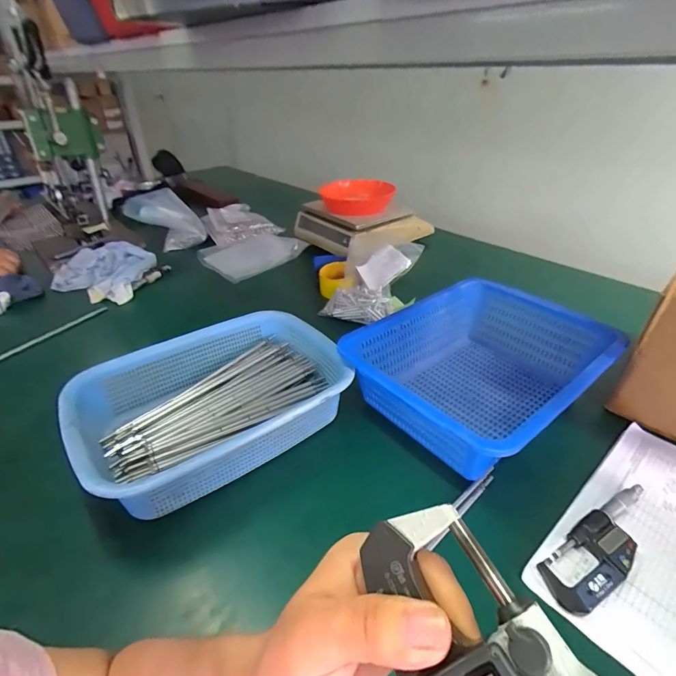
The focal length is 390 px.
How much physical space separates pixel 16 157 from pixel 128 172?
1.057 meters

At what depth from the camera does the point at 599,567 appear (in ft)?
1.269

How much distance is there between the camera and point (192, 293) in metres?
0.917

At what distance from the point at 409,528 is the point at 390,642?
0.038 meters

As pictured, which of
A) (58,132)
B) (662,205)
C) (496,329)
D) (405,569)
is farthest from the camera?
(662,205)

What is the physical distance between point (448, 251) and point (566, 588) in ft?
2.946

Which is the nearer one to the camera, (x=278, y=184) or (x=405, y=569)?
(x=405, y=569)

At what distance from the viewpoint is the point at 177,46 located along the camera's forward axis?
0.531 meters

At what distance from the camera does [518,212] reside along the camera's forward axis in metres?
1.532

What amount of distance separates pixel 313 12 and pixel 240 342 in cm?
43.1

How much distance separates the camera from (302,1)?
1.206 feet

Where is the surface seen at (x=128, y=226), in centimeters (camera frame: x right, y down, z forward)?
(-57.5, -30.7, 107.8)

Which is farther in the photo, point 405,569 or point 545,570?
point 545,570

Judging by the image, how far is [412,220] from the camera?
41.11 inches

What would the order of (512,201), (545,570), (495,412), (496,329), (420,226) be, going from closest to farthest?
(545,570) < (495,412) < (496,329) < (420,226) < (512,201)

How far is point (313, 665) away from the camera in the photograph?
0.145 metres

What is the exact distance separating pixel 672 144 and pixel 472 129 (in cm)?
92.9

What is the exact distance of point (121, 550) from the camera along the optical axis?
40.5cm

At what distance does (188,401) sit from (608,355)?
1.881ft

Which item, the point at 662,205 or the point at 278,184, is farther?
the point at 278,184

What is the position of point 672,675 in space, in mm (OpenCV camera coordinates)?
(278, 280, 325)

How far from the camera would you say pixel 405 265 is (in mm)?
817

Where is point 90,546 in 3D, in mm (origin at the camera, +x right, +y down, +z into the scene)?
(-254, 214, 402)
